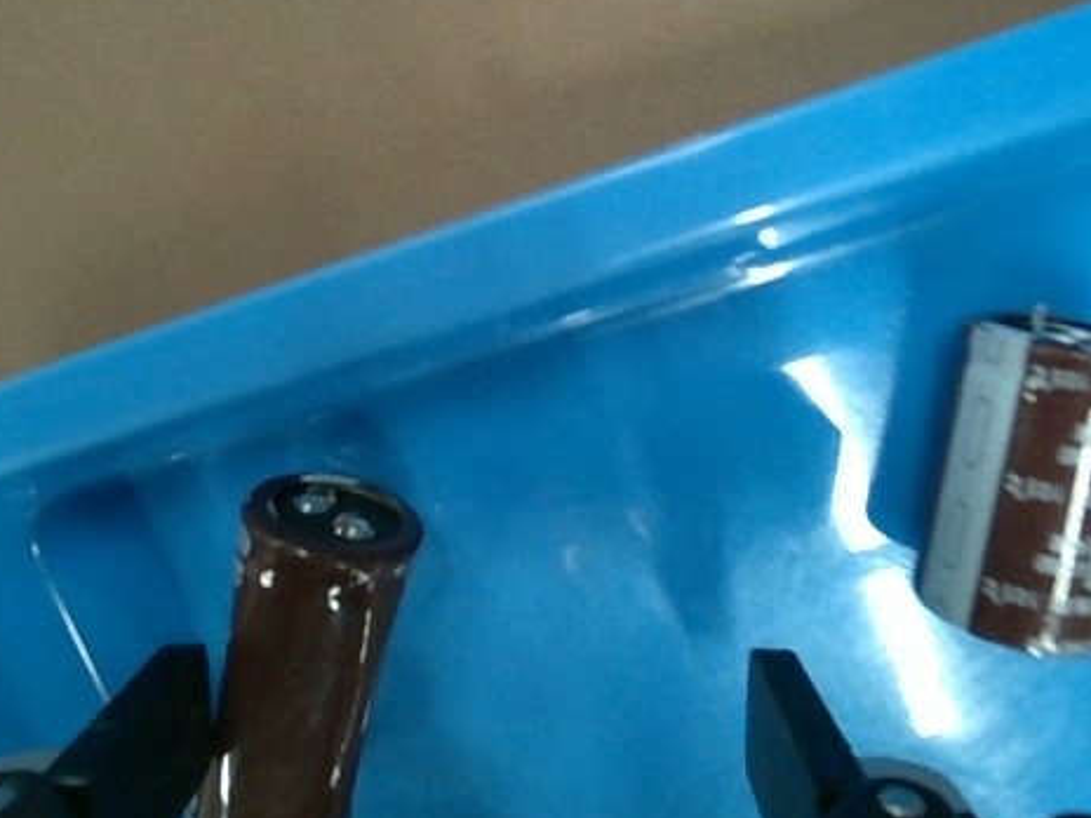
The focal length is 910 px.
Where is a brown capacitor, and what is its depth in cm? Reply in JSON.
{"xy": [328, 541], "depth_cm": 13.6}
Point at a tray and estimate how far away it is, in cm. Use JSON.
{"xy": [652, 389], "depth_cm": 15.5}
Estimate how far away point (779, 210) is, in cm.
11.9
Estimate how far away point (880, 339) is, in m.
0.15
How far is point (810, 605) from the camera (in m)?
0.16
